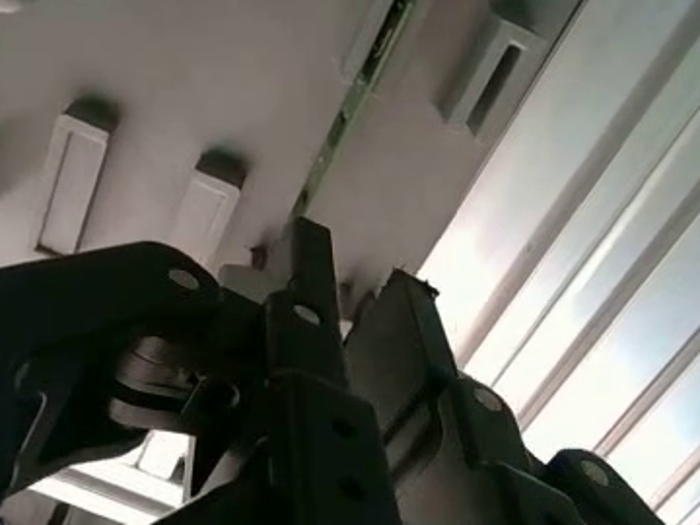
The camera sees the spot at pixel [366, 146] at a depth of 27 cm.
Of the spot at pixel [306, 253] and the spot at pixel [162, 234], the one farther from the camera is the spot at pixel [162, 234].
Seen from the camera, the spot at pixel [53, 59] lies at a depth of 26 cm.
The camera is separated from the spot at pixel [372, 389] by 14 cm.
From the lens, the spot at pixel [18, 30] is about 25 cm away.
